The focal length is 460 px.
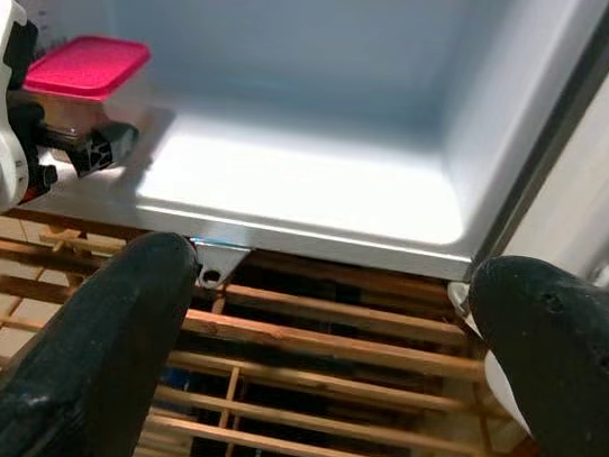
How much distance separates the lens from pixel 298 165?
36.9 cm

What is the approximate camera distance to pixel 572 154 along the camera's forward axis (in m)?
0.247

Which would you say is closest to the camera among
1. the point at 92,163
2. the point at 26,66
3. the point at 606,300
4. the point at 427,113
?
the point at 606,300

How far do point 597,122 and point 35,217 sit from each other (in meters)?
0.389

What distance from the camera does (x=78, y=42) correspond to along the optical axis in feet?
1.053

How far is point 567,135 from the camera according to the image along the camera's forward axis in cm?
25.4

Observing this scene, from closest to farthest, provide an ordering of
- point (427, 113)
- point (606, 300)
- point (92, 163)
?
point (606, 300)
point (92, 163)
point (427, 113)

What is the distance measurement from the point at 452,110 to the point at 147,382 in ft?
1.376

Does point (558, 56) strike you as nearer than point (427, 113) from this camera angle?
Yes

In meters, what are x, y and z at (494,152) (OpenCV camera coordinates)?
(0.138, -0.056, 0.331)

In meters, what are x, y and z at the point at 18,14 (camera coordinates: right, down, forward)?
(-0.134, -0.100, 0.208)

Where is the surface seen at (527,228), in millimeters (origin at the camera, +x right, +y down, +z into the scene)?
(141, 0, 288)

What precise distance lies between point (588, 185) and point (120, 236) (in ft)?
1.041

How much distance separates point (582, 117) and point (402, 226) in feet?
0.421

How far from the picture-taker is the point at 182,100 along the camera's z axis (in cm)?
42.0

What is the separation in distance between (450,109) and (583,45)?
0.195 m

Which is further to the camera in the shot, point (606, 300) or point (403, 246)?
point (403, 246)

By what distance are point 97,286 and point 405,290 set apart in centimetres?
30.8

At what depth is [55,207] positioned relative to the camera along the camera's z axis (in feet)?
1.109

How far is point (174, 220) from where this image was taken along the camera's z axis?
0.335m

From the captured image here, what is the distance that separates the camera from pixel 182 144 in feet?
1.213

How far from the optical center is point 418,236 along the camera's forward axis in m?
0.323

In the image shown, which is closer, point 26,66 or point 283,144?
point 26,66
